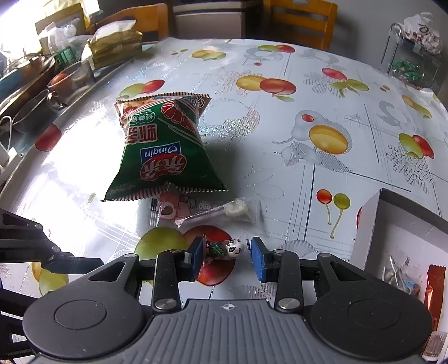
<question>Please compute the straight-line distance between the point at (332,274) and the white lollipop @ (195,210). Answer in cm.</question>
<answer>Estimated: 13.1 cm.</answer>
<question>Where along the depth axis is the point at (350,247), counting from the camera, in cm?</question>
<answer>Maybe 16.4 cm.</answer>
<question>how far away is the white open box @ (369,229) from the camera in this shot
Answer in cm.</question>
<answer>I'd estimate 13.7 cm.</answer>
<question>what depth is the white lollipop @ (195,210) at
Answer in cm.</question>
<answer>Looks like 17.9 cm.</answer>
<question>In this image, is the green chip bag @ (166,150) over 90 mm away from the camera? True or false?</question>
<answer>True</answer>
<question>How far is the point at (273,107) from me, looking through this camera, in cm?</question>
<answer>Roughly 27.6 cm.</answer>
